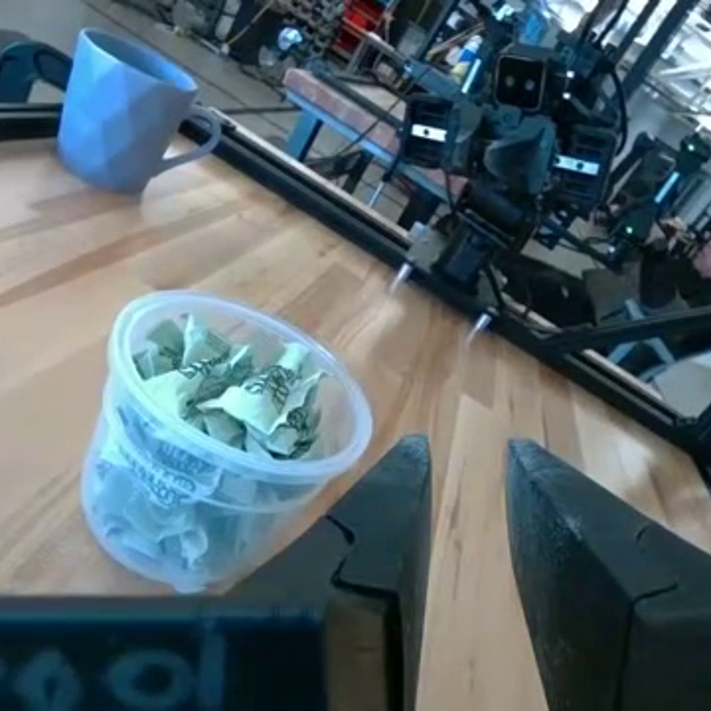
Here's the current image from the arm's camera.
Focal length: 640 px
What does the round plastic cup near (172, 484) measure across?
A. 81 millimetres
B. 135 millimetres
A
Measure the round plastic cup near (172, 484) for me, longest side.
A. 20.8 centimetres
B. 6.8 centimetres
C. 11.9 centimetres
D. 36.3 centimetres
C
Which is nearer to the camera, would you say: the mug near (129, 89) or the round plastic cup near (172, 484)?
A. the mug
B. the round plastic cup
B
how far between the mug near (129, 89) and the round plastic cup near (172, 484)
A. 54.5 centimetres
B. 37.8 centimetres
B
